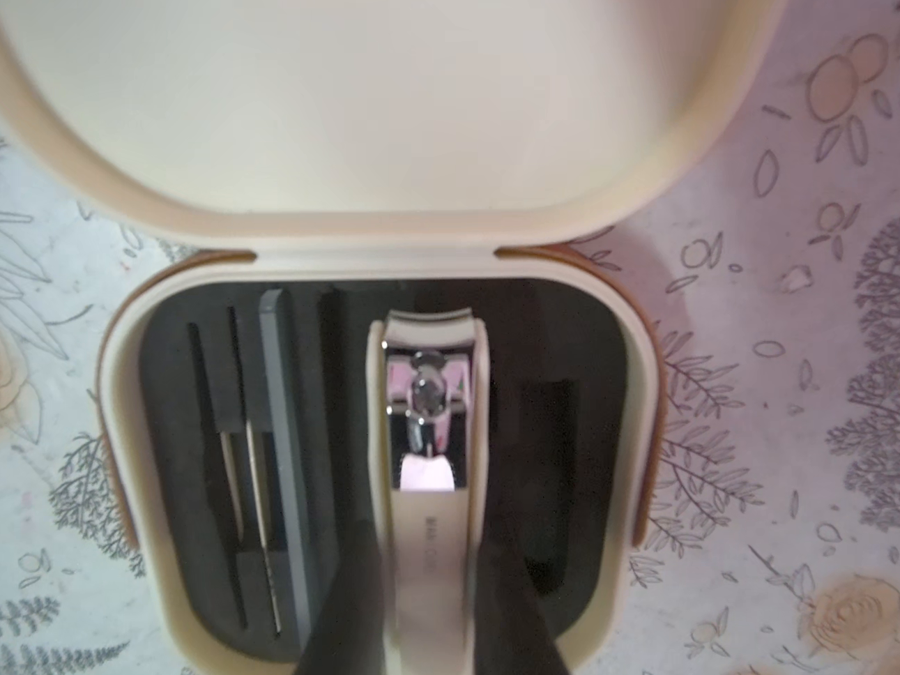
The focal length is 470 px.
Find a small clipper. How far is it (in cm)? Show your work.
Position in the image: (431, 343)
Edges: (387, 502), (482, 500)
Size in pixels = √((482 − 387)² + (502 − 500)²) = 95 px
True size ≈ 1.8 cm
Distance from the camera = focal length × true size ÷ size in pixels = 470 × 1.8 ÷ 95 = 8.9 cm
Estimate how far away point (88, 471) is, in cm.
11.8
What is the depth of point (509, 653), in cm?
6.4
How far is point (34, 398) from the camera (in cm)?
11.2
